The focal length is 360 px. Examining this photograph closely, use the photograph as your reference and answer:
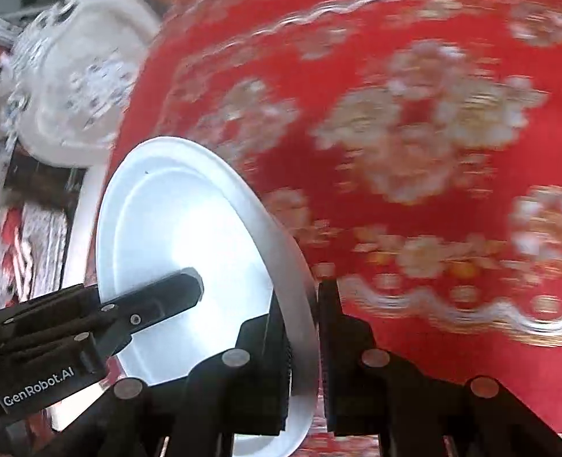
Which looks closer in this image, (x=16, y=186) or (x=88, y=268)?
(x=88, y=268)

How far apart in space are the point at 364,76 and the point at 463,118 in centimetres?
9.3

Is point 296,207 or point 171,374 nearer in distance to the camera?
point 171,374

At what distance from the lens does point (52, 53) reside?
672mm

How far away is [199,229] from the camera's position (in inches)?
6.66

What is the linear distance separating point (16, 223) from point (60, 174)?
64.3cm

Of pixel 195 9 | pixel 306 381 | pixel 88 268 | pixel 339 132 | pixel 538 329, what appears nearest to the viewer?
pixel 306 381

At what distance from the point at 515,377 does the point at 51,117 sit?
100.8 centimetres

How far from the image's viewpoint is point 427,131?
217 mm

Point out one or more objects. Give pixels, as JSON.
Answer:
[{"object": "lace-covered chair", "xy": [79, 72]}]

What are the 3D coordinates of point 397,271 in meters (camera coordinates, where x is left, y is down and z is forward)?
(-0.073, 0.028, 0.216)

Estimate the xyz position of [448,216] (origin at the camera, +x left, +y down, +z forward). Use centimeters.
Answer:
(-10.2, -0.6, 19.9)

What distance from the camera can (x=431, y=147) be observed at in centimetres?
21.4

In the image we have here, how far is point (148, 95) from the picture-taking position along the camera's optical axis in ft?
1.760

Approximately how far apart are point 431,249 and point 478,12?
0.598ft

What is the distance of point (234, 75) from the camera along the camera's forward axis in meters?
0.377

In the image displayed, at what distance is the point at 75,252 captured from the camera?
272.4 cm

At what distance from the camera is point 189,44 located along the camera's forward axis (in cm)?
48.2
